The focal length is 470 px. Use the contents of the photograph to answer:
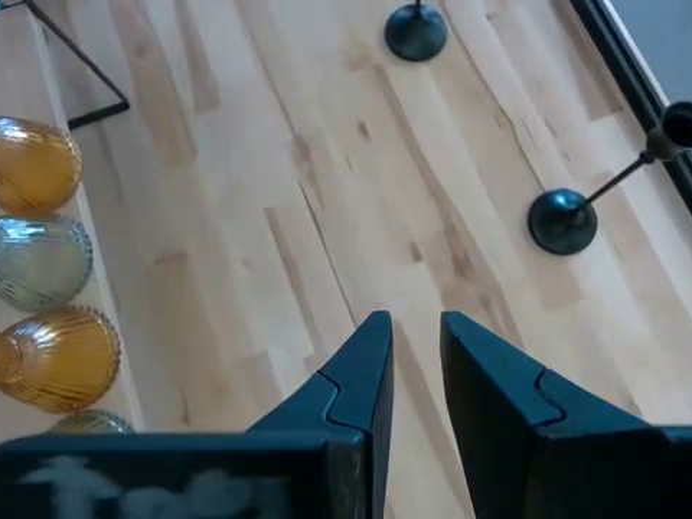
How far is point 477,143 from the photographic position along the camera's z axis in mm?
486

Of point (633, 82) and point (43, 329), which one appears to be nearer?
point (43, 329)

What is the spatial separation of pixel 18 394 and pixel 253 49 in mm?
406

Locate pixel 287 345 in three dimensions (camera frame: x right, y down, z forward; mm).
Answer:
(-55, 83, 459)

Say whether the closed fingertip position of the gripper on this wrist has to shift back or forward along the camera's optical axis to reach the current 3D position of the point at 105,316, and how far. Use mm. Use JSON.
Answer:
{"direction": "forward", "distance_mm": 223}

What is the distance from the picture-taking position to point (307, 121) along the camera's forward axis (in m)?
0.506

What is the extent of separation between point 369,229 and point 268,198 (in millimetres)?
110

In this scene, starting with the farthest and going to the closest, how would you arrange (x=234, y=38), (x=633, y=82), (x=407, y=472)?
(x=234, y=38)
(x=633, y=82)
(x=407, y=472)

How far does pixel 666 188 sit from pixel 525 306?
7.75 inches

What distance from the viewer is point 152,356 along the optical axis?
1.534 feet

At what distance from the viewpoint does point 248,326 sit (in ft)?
1.528

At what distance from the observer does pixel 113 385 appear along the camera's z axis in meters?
0.319

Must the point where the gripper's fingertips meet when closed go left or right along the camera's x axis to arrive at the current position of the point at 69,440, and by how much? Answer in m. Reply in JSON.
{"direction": "left", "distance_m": 0.040}

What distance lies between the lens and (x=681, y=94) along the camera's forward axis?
4.374ft

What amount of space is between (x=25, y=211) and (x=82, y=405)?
0.470 feet

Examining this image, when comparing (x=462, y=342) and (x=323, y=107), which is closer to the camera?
(x=462, y=342)

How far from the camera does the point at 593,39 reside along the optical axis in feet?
1.632

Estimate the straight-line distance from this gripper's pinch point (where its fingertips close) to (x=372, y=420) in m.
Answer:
0.049

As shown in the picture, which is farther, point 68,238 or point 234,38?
point 234,38

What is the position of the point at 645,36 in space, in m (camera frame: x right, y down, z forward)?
(0.936, -0.698, 1.385)

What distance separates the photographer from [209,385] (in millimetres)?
457

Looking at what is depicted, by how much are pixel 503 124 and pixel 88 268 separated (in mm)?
406

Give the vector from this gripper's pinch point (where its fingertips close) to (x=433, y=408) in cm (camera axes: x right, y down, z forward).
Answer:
(6.3, 12.1, 32.6)

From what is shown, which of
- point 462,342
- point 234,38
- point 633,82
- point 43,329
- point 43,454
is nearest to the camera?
point 43,454

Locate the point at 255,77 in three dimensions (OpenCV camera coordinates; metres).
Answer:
(-0.098, -0.201, 0.524)

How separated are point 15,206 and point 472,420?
36.8 centimetres

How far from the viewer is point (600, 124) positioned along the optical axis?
0.478 metres
